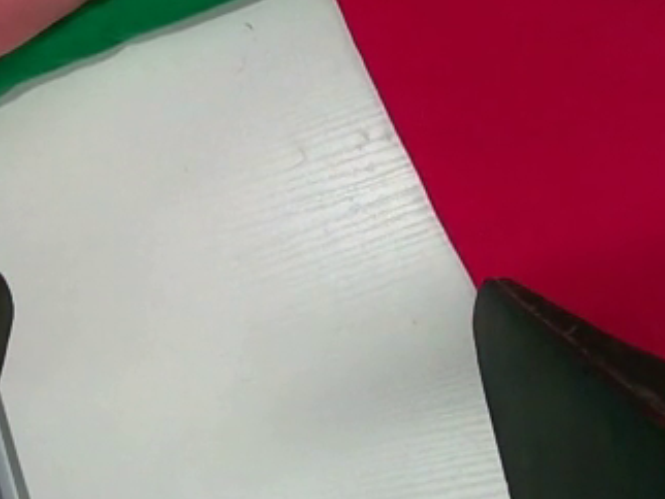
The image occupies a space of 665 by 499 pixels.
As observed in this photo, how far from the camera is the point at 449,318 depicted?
0.351 meters

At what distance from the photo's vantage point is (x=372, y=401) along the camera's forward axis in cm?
36.2

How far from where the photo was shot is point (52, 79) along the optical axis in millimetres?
399

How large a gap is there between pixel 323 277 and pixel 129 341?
0.348 ft

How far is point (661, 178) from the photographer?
1.041 feet

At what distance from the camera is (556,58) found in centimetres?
32.5

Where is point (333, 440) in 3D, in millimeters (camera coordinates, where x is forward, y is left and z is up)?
(368, 0, -85)

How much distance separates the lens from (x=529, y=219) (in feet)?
1.090

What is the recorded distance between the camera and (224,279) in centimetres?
37.9

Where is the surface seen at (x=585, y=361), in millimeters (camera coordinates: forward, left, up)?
(104, -31, -14)

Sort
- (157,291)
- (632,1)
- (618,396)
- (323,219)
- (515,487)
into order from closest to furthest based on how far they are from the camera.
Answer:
(618,396) → (515,487) → (632,1) → (323,219) → (157,291)

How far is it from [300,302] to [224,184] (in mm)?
66

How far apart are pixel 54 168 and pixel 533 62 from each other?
23.8 centimetres

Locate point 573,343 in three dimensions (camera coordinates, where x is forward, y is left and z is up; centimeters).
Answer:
(11.0, -3.1, -1.2)

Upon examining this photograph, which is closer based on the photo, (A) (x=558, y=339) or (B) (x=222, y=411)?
(A) (x=558, y=339)

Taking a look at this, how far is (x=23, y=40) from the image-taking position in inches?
14.21

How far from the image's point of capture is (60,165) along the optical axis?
401 millimetres

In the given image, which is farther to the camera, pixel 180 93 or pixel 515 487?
pixel 180 93

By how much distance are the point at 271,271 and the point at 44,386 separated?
0.141m

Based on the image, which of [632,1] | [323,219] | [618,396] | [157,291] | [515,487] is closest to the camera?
[618,396]

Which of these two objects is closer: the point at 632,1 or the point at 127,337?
the point at 632,1

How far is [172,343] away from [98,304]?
45 mm

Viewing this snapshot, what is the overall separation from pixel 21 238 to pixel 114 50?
4.33 inches
